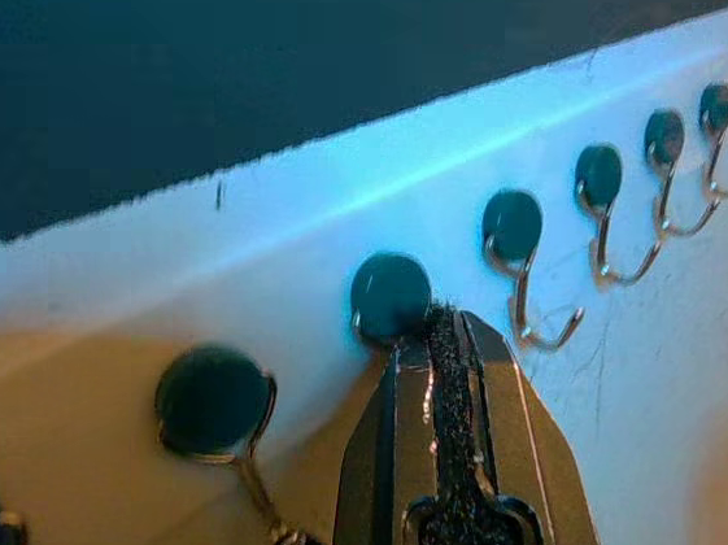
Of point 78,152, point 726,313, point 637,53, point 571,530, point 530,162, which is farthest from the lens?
point 726,313

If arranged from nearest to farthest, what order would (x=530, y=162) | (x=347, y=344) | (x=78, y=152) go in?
(x=78, y=152)
(x=347, y=344)
(x=530, y=162)

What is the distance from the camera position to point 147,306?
0.286ft

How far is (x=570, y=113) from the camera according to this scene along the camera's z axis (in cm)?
14.1

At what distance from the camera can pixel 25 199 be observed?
0.078 m

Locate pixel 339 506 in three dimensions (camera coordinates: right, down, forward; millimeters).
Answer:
(-3, 30, 69)

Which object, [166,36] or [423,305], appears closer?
[166,36]

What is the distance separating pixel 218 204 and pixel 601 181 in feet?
0.353

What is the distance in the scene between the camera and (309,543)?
0.104m

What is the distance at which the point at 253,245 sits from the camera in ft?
0.316

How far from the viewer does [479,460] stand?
0.225 feet

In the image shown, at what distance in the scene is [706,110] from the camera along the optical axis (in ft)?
0.594

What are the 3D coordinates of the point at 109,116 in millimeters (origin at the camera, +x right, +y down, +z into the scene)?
(-40, -24, 83)

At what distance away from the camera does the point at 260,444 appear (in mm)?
99

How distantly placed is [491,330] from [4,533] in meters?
0.080

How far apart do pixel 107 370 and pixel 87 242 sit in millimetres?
20

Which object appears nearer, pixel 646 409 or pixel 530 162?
pixel 530 162

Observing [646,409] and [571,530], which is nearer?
[571,530]

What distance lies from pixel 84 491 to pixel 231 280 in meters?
0.040

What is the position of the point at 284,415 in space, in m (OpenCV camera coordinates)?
(-0.015, 0.027, 0.101)

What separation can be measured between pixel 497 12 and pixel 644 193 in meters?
0.081

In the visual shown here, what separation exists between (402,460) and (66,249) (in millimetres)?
58

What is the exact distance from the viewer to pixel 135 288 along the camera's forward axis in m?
0.086
